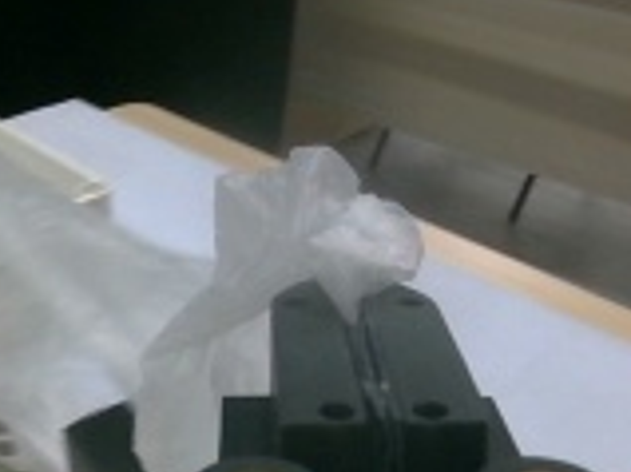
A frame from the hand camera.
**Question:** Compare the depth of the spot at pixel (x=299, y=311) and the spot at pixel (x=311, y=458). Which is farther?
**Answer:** the spot at pixel (x=299, y=311)

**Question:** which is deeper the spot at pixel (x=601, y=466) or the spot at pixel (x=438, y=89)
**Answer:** the spot at pixel (x=438, y=89)

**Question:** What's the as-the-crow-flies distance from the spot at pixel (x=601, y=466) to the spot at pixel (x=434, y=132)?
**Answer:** 154 centimetres

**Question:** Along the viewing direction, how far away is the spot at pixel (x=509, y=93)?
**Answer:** 176 centimetres

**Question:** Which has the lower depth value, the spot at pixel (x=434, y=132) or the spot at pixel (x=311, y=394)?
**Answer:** the spot at pixel (x=311, y=394)

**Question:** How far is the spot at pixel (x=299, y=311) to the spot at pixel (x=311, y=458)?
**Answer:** 3 centimetres

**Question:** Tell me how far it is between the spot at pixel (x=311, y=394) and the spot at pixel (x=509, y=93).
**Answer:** 174 centimetres

